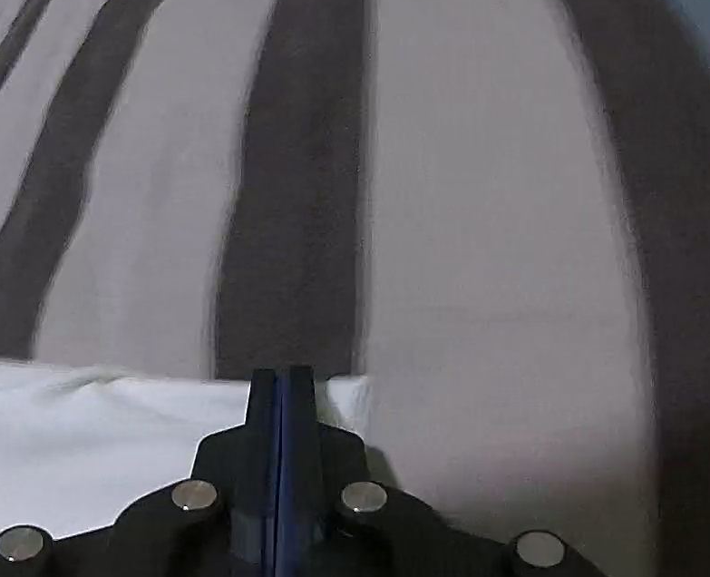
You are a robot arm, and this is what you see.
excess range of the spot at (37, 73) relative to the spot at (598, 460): 13 cm
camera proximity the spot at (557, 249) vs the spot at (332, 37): the spot at (557, 249)
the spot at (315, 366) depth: 13 cm
